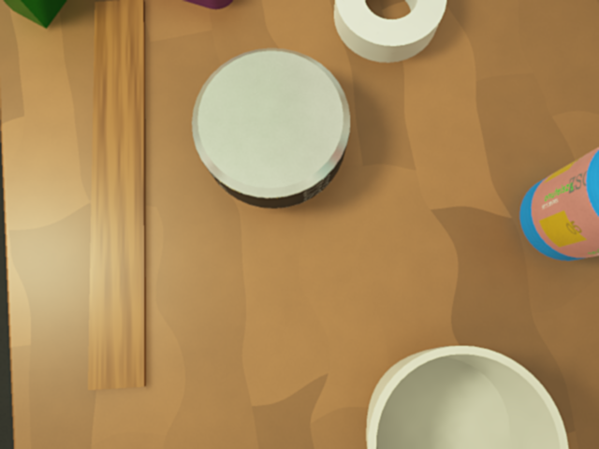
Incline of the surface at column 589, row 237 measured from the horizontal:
90 deg
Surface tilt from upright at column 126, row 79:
90 deg
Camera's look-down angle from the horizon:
79 deg
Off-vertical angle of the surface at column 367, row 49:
0 deg
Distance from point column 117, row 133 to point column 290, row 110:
109 mm
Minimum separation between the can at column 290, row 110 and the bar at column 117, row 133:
35 mm
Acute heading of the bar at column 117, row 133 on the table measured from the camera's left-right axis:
87 deg
